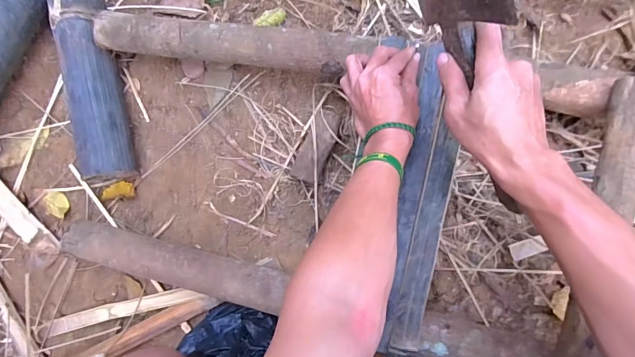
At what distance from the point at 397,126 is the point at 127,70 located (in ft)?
1.65

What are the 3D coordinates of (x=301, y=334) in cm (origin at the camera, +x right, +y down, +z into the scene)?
(-1.2, 10.9, 26.2)

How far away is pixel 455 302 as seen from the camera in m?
0.60

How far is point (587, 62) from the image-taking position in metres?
0.60

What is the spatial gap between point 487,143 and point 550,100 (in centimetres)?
22.7

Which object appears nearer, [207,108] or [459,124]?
[459,124]

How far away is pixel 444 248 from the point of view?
600 millimetres

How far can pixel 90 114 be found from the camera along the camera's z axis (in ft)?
1.93

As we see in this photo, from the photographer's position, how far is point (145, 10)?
0.67 metres

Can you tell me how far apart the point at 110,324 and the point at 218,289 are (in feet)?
0.90

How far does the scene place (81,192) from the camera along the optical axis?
0.67 meters

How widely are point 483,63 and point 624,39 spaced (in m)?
0.40

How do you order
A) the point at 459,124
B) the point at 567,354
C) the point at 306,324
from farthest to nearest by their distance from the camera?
the point at 567,354 > the point at 459,124 > the point at 306,324

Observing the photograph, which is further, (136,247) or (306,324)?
(136,247)

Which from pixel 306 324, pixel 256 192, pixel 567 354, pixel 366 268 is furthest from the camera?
pixel 256 192

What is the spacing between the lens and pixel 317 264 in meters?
0.31

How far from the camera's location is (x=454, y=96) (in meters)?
0.38

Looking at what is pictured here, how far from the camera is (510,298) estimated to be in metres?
0.60

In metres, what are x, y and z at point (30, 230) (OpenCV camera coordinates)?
(-0.529, 0.095, 0.654)

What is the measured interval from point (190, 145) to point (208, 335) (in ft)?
1.05

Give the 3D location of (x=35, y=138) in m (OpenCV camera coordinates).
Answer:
(-0.527, -0.075, 0.668)

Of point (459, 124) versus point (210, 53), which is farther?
point (210, 53)

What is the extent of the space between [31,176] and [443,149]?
28.10 inches
